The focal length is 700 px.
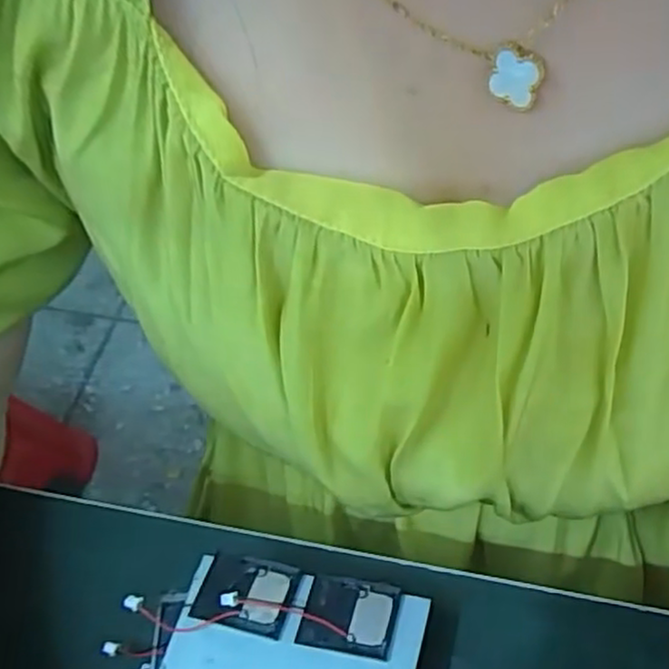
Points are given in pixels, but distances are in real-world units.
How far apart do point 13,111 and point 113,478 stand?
1047mm

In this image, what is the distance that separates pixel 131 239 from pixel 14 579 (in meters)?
0.141

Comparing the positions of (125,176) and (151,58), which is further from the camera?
(125,176)

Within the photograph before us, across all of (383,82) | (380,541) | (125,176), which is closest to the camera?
(383,82)

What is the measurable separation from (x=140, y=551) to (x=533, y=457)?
0.552 feet

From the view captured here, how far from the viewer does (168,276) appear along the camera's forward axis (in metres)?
0.227

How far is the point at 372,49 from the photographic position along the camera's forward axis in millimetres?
193

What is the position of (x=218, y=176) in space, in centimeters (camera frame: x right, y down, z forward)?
(-2.6, -3.7, 19.9)

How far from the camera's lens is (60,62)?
8.26 inches

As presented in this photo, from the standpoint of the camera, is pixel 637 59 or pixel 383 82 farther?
pixel 383 82

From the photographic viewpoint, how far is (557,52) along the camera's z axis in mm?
171

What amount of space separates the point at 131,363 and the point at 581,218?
3.918 feet

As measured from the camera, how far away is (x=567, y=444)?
191 mm

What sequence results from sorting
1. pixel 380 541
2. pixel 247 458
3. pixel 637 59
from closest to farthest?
1. pixel 637 59
2. pixel 380 541
3. pixel 247 458

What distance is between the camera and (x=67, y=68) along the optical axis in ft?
0.690

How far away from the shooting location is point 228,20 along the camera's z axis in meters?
0.199

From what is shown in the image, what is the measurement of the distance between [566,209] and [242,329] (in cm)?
9.4

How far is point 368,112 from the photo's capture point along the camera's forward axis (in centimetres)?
20.0

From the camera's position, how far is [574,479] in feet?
0.651

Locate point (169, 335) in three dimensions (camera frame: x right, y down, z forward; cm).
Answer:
(-4.8, 0.4, 24.0)

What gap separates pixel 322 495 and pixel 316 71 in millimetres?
210

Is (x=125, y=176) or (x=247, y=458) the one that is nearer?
(x=125, y=176)

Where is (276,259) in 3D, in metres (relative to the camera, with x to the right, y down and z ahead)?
(-0.013, -0.018, 0.203)
